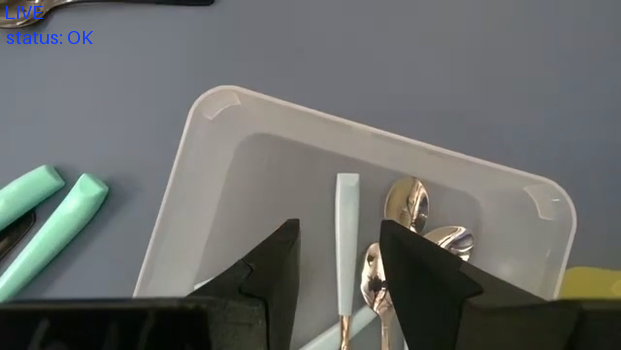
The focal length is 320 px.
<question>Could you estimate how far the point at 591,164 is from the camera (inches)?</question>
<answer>8.2 in</answer>
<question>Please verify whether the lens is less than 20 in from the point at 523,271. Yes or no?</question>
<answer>yes</answer>
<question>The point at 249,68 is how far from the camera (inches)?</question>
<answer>8.5 in</answer>
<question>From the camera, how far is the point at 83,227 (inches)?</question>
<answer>8.3 in</answer>
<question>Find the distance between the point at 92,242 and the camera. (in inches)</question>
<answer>8.4 in</answer>
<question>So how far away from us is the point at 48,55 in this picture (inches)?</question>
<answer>8.6 in</answer>
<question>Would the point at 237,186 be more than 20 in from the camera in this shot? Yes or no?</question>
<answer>no</answer>
